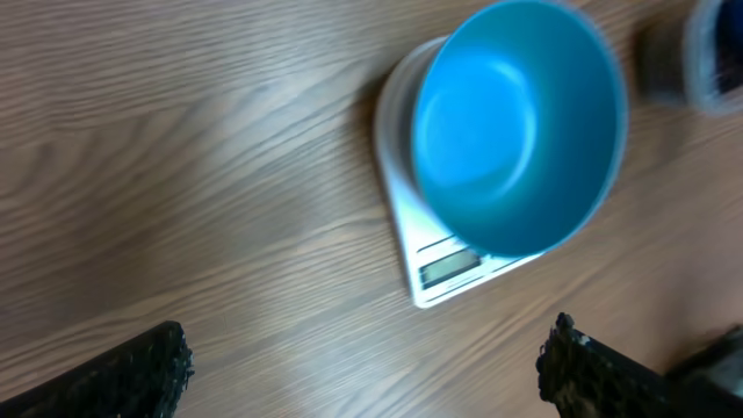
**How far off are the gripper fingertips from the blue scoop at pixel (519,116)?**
approximately 10.9 inches

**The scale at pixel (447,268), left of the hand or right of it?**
right

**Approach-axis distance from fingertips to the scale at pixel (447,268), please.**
approximately 8.4 inches

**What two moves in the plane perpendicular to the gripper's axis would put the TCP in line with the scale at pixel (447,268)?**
right 2.7 inches, then down 5.0 inches

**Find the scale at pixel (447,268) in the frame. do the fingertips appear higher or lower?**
lower

